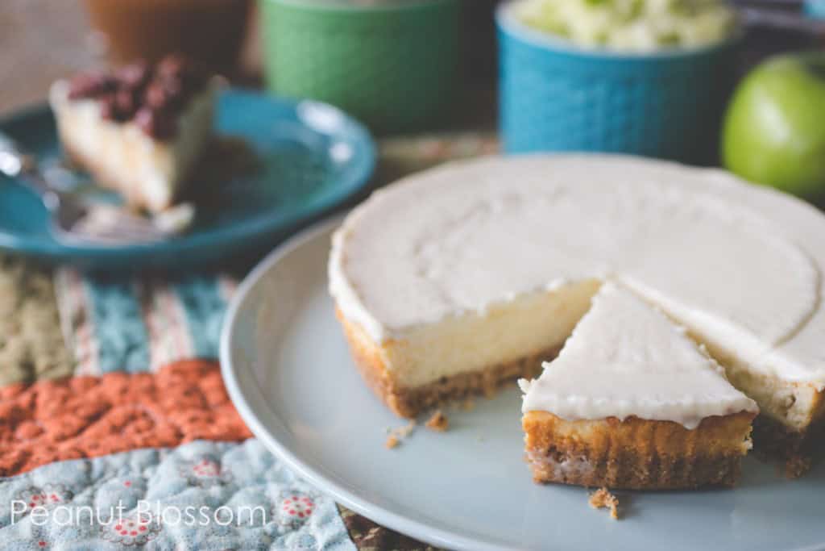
1. What's the straight distance from the graham cracker crust at (x=635, y=451) over to the cut slice of cheesecake at (x=634, y=405)?
0.8 inches
2. What's the straight distance from the red cranberry topping at (x=144, y=93) over to the white cream topping at (x=631, y=369)?
13.8 inches
3. How wide is the cut slice of cheesecake at (x=634, y=405) where the fingers would close on it?
3.3 inches
4. Is the white cream topping at (x=631, y=369) nearer to the camera than the red cranberry topping at (x=144, y=93), or the other way round?
The white cream topping
